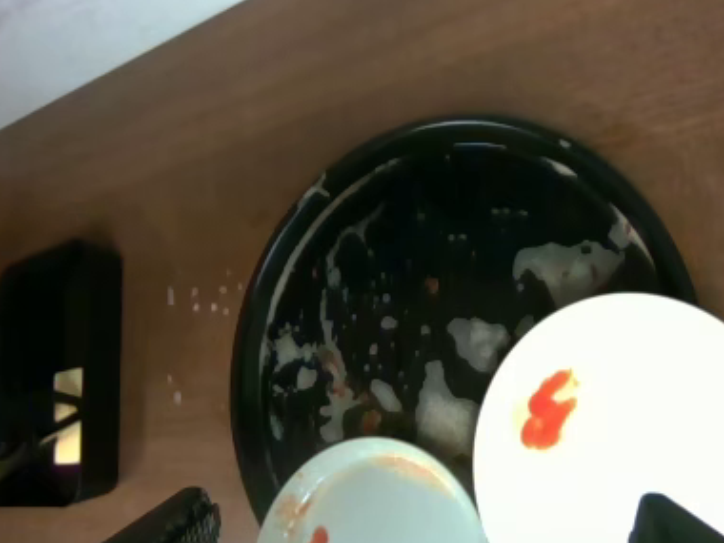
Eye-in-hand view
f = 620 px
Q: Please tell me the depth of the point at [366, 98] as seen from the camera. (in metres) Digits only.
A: 0.518
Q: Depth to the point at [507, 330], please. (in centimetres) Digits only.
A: 40.0
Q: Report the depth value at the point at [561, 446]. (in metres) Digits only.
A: 0.356
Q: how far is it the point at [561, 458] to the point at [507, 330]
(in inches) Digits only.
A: 3.5
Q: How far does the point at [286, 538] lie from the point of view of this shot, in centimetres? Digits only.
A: 45.2
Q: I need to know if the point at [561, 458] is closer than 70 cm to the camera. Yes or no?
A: yes
